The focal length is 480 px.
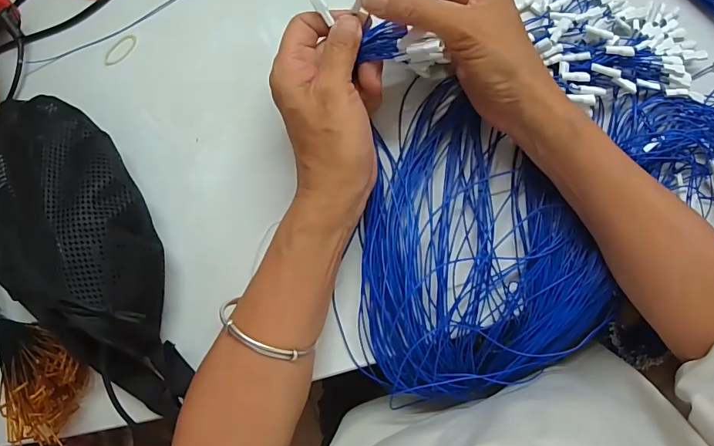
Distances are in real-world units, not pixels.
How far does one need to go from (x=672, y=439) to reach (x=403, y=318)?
0.194m

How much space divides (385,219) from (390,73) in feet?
0.341

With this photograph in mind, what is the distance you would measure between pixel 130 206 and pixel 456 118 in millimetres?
232

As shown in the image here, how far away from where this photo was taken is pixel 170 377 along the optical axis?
0.333 metres

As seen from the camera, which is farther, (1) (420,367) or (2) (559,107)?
(1) (420,367)

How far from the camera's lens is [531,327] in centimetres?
30.7

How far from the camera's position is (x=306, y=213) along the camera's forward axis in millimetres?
270

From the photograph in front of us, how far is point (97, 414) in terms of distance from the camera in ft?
1.143

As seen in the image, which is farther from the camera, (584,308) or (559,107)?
(584,308)

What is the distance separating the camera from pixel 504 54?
234 mm

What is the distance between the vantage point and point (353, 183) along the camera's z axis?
272 mm

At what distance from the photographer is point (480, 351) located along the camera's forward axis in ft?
1.070

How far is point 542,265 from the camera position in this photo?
0.986 ft

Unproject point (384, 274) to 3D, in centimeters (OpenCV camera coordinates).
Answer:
(1.9, 3.4, 31.8)

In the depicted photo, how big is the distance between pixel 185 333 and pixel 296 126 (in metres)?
0.182

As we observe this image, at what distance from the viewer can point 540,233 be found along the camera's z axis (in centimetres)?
30.2

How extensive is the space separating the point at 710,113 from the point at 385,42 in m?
0.255

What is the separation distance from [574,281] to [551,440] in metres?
0.114

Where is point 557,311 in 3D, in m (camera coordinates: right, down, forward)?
(0.138, 0.059, 0.301)

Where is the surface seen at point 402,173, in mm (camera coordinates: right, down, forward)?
(30, -33, 320)
